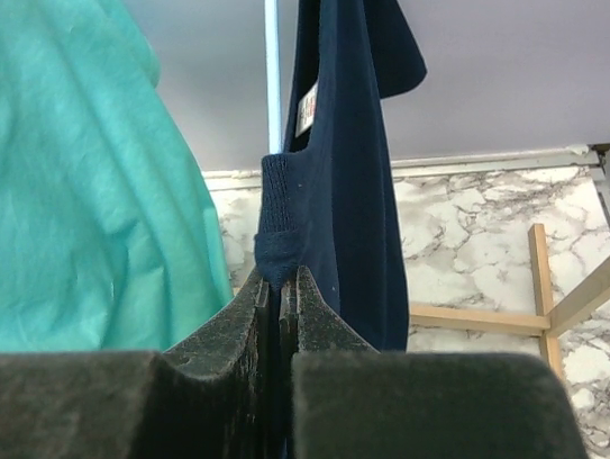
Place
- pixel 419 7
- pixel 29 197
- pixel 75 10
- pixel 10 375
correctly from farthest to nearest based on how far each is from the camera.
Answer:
pixel 419 7, pixel 75 10, pixel 29 197, pixel 10 375

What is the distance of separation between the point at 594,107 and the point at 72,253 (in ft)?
2.107

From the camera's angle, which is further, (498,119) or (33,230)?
(498,119)

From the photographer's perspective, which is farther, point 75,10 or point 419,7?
point 419,7

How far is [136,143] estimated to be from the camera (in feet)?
1.412

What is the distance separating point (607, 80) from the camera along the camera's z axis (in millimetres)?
538

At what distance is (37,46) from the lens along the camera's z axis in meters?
0.325

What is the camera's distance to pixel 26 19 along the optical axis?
1.033 feet

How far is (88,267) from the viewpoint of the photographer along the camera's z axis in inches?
15.38

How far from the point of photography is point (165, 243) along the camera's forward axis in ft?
1.589

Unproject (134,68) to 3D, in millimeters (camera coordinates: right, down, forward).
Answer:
(-163, -154, 414)

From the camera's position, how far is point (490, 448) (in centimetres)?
3.1

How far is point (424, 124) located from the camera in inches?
24.29

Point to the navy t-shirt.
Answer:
(345, 115)

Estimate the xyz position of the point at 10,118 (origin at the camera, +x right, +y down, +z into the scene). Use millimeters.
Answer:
(-211, -79, 310)

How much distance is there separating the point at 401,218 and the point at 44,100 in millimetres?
458

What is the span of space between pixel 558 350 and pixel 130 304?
47.7 cm

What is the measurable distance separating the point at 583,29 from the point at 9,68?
554mm
